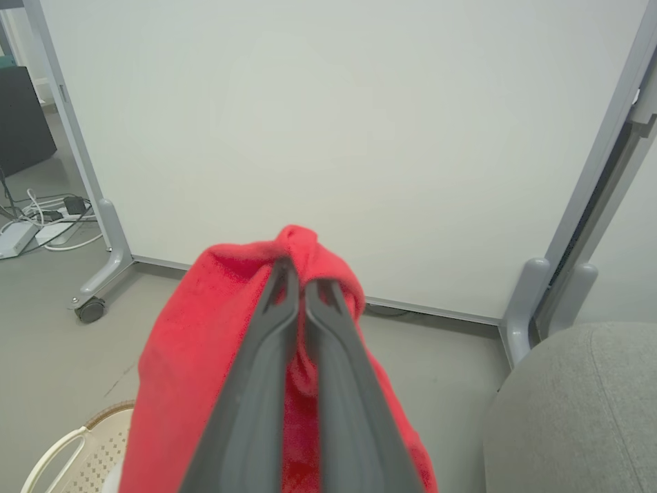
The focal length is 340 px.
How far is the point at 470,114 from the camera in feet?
1.71

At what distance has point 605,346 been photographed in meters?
0.34

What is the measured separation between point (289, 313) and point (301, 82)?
1.794 ft

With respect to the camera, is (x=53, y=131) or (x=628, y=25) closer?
(x=628, y=25)

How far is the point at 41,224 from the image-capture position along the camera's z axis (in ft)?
3.53

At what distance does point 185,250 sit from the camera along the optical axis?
0.81 m

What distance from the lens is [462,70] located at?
0.49m

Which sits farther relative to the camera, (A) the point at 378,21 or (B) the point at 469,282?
(B) the point at 469,282

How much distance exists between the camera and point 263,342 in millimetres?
70

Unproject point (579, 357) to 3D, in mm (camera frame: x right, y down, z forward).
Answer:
(252, 112, 349)

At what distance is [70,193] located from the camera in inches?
50.88

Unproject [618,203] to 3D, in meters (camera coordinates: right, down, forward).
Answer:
(0.458, -0.068, 0.549)

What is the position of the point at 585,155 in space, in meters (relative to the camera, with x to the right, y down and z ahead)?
(0.385, -0.137, 0.520)

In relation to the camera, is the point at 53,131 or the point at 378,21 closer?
the point at 378,21

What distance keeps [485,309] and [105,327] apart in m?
0.85

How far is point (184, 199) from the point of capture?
2.377ft

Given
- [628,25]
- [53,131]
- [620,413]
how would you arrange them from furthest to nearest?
[53,131], [628,25], [620,413]

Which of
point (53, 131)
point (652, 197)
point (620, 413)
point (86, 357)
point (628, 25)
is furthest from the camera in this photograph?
point (53, 131)

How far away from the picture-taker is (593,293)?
2.128 ft

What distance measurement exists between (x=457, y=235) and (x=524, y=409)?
0.33 meters

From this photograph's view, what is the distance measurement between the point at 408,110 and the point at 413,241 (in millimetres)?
242

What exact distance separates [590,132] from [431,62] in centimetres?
25.3

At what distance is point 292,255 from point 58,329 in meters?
0.92
